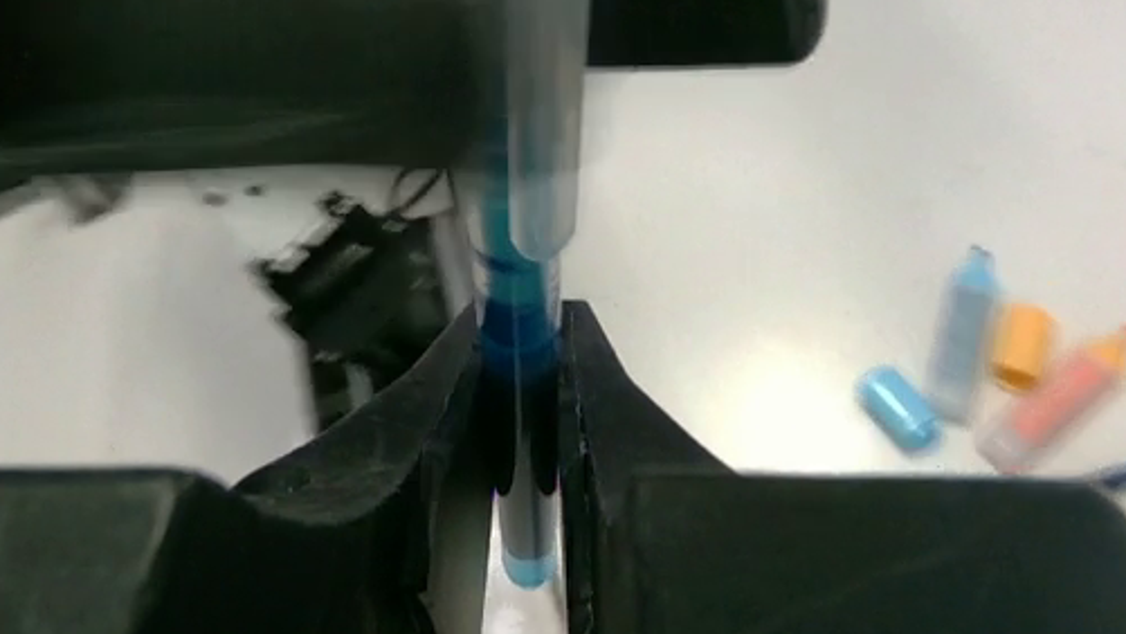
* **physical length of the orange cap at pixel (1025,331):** 4.5 cm
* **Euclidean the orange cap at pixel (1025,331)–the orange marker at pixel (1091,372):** 3.5 cm
